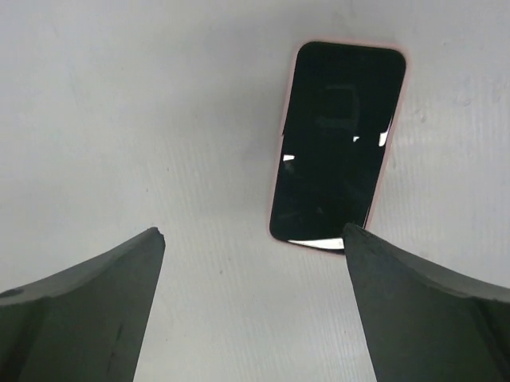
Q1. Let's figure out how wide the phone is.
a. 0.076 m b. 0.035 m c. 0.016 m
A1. a.

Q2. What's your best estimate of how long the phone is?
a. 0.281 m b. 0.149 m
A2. b.

